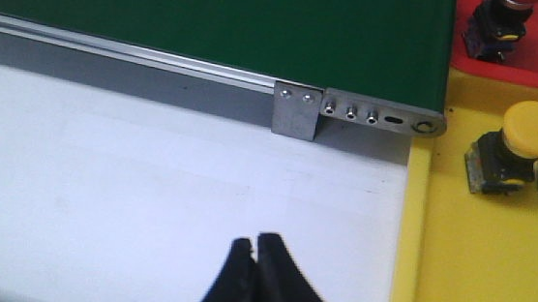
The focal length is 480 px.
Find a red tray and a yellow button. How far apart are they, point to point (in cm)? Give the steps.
Red tray: at (526, 68), depth ≈ 39.9 cm
Yellow button: at (535, 128), depth ≈ 28.8 cm
Gap across the image ≈ 7.9 cm
Depth gap = 39.9 - 28.8 = 11.1 cm
Straight-line distance = √(gap across the image² + depth gap²) = √(7.9² + 11.1²) = 13.6 cm
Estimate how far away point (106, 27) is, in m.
0.339
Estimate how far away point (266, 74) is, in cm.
32.1
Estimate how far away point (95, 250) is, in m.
0.337
